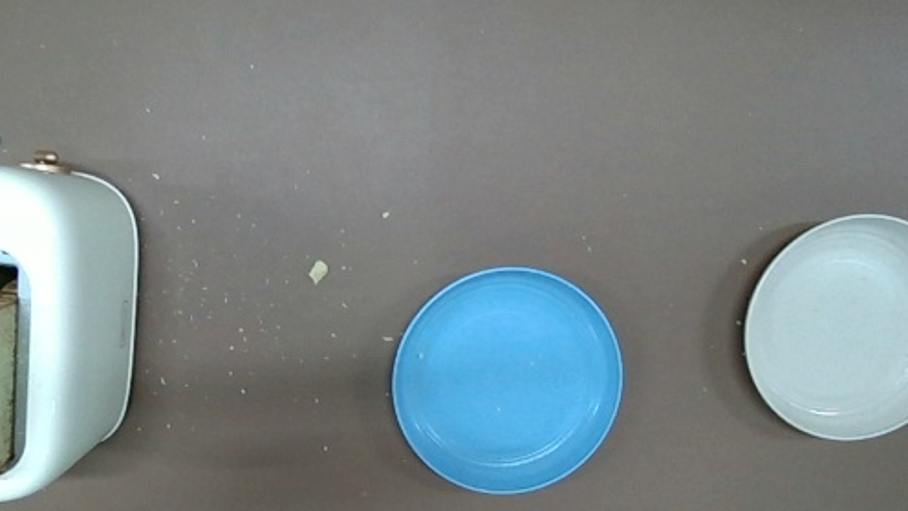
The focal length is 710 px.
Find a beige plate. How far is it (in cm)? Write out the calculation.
Pixel: (844, 328)
Opposite edges: (841, 218), (841, 440)
Apparent size = 440 - 218 = 222 px
Real size ~ 19.5 cm
Distance from the camera = focal length * real size / apparent size = 710 * 19.5 / 222 = 62.4 cm
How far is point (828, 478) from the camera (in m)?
0.65
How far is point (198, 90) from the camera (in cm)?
58.8
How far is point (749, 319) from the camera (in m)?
0.60
